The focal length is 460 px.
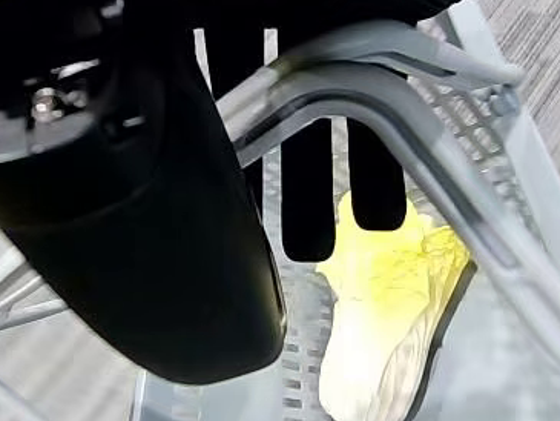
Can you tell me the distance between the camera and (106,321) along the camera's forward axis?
0.215 feet

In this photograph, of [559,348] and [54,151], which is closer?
[54,151]

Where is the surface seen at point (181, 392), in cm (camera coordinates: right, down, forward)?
(-5.8, 10.6, 28.3)

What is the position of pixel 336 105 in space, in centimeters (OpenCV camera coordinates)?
(1.1, -2.0, 8.7)

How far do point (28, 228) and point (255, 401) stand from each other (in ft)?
0.943

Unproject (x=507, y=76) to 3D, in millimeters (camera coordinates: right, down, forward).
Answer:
(88, -52, 177)

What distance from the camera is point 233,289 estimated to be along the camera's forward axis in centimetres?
6.8

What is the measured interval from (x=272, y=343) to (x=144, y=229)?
4.1 cm

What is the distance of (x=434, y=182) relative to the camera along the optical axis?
10.1cm

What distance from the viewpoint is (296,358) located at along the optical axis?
13.53 inches

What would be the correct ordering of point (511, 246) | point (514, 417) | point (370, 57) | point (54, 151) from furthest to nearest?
point (514, 417)
point (511, 246)
point (370, 57)
point (54, 151)

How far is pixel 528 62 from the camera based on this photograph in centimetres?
77.7

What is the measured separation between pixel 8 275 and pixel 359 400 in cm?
23.5

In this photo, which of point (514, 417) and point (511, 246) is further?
point (514, 417)

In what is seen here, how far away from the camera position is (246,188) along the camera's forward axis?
68mm

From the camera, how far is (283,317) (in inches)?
3.45

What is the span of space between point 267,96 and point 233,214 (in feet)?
0.112

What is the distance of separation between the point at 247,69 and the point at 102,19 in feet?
0.156

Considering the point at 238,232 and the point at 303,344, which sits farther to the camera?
the point at 303,344

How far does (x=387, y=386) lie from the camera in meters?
0.323

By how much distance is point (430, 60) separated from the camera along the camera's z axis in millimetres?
92

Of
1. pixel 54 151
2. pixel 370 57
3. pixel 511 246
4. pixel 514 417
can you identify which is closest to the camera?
pixel 54 151

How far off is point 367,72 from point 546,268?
0.067m
